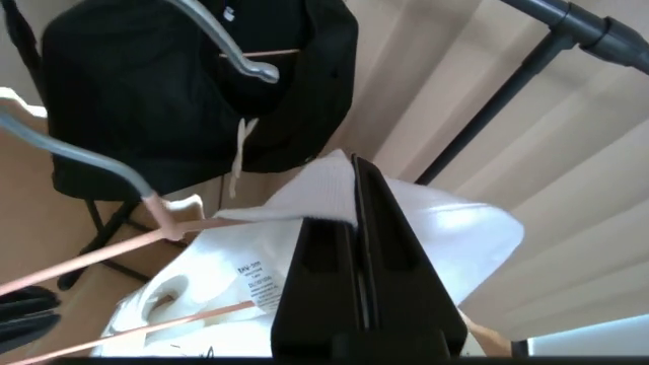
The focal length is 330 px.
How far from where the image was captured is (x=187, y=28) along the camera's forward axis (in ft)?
1.351

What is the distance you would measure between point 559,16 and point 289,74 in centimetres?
36.5

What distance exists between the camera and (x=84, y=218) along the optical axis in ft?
3.797

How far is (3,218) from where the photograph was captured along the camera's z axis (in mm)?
1055

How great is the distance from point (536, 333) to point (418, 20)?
110.7cm

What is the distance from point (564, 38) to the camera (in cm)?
32.6

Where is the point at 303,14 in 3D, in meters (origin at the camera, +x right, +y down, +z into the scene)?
(-0.031, -0.255, 0.489)

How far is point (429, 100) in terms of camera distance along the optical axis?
70.9 centimetres

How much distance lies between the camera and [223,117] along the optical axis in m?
0.530

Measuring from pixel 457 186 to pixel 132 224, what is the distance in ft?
3.677

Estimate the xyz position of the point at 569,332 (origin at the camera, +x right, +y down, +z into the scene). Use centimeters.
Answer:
(76.7, 46.7, 100.8)

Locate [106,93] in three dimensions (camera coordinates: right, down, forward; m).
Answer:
(-0.280, -0.115, 0.413)

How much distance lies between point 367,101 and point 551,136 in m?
0.394

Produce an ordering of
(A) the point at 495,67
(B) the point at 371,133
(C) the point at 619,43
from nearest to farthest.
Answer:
(C) the point at 619,43 < (A) the point at 495,67 < (B) the point at 371,133

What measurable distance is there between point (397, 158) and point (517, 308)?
0.834 m

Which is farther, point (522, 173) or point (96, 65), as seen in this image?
point (522, 173)

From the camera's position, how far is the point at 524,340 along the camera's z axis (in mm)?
1148

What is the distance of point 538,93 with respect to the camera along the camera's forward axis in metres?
0.614

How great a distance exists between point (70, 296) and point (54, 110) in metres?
0.917

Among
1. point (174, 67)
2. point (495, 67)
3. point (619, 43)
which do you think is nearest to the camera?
point (619, 43)

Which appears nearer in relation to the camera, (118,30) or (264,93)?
(118,30)

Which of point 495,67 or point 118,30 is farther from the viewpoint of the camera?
point 495,67

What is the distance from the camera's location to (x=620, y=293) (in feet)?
2.975
